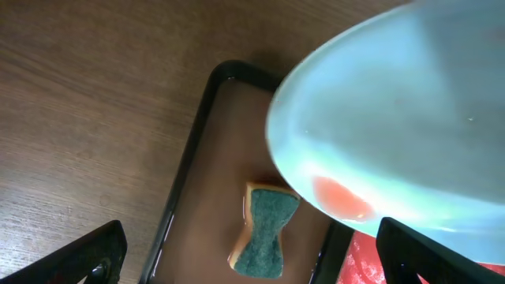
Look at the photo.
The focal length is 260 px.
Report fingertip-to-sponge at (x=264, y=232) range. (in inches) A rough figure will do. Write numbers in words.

Seven inches

